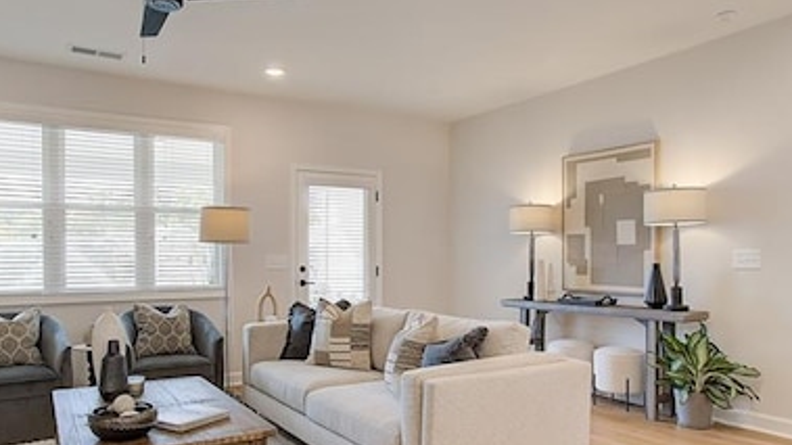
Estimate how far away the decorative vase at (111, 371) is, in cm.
277.5
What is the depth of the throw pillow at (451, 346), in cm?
302.8
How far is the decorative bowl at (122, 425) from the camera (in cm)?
246.4
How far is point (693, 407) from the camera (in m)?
4.18
